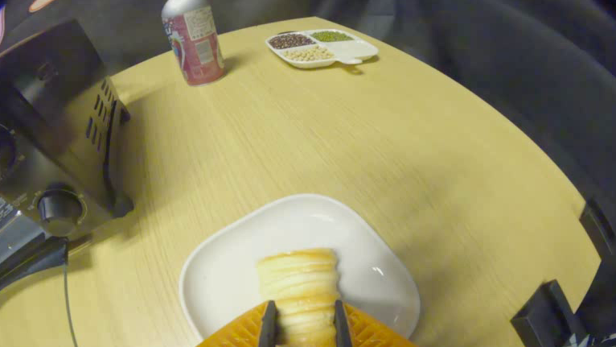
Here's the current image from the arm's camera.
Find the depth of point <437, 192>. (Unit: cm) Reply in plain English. The depth is 20.4 cm.
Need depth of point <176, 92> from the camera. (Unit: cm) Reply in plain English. Maybe 31.8 cm.
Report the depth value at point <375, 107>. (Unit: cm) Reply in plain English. The camera is 27.7 cm from point <375, 107>.
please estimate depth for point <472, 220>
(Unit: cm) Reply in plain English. It's about 18.7 cm away.
